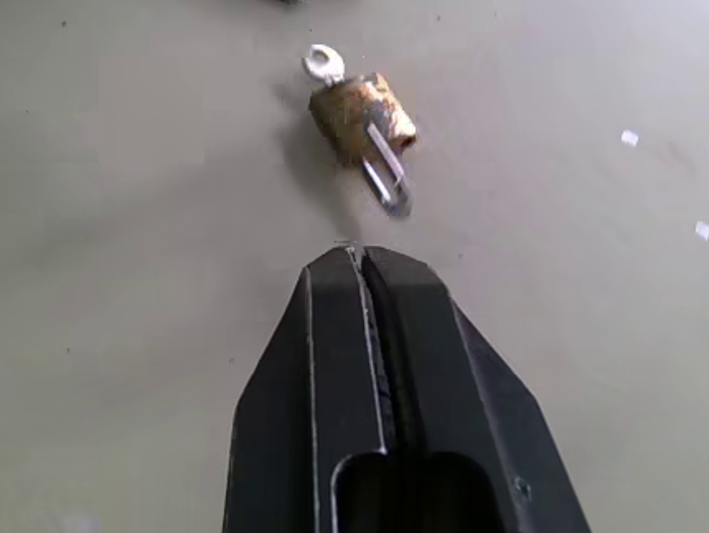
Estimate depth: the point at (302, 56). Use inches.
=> Approximately 7.8 in.
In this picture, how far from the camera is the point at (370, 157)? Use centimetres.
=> Approximately 18.4 cm.
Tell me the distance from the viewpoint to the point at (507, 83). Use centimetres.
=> Approximately 21.4 cm.
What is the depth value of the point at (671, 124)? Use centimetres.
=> Approximately 22.2 cm.
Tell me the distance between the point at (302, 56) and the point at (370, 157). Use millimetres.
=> Approximately 42 mm.
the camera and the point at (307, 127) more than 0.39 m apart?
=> No.
